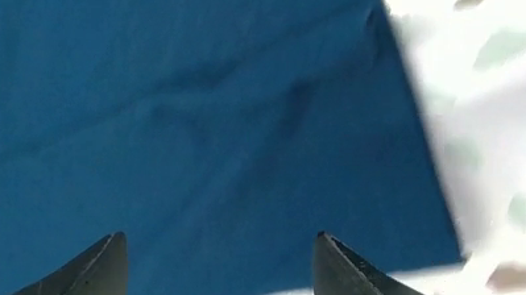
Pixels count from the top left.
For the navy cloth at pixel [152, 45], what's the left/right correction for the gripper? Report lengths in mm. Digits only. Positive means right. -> -32
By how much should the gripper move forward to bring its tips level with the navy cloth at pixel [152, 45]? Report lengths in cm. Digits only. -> 12.4
